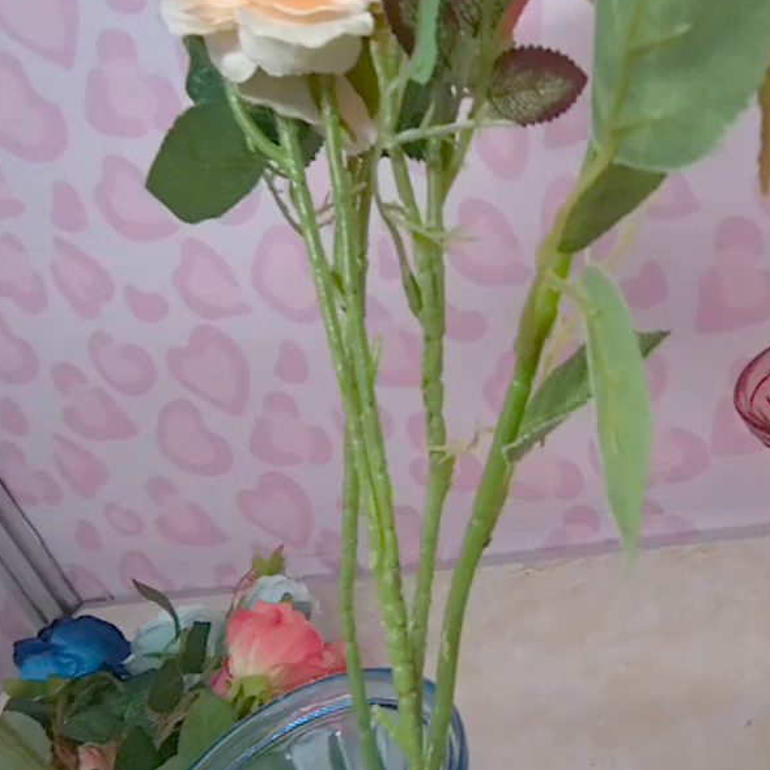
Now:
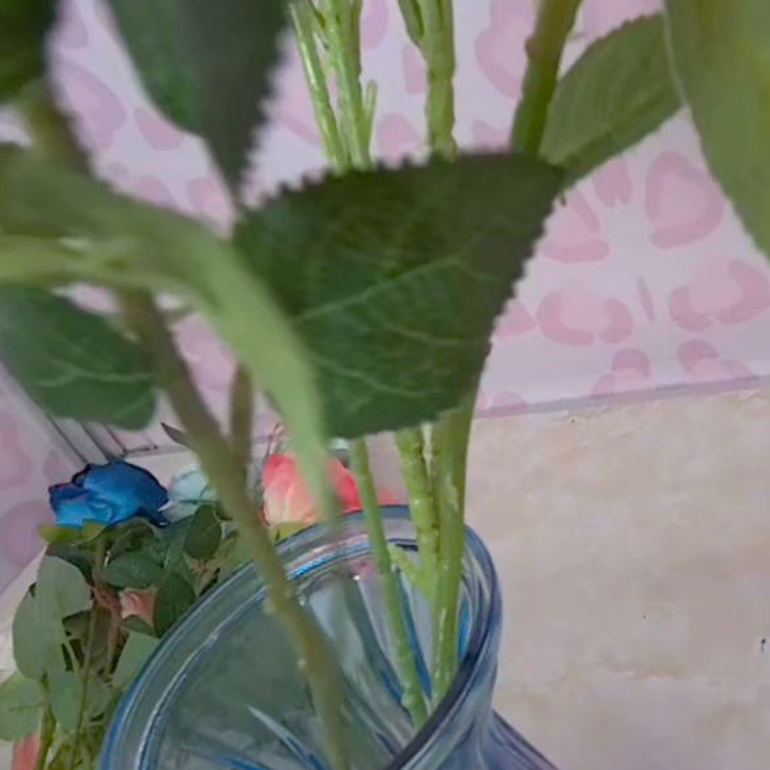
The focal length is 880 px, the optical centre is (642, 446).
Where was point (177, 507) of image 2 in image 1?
[139, 661]
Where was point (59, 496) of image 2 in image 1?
[25, 651]
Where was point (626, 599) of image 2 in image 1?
[575, 747]
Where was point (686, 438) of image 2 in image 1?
[633, 591]
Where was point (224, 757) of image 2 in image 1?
out of view
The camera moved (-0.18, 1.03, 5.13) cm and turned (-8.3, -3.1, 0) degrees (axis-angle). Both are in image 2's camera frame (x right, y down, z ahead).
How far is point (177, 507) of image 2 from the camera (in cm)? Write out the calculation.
In image 1: (139, 661)
Lens distortion: small, but non-square pixels can throw off triangulation
Estimated depth ~ 60.1 cm
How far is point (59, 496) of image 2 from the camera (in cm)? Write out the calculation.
In image 1: (25, 651)
Lens distortion: small, but non-square pixels can throw off triangulation
Estimated depth ~ 57.6 cm
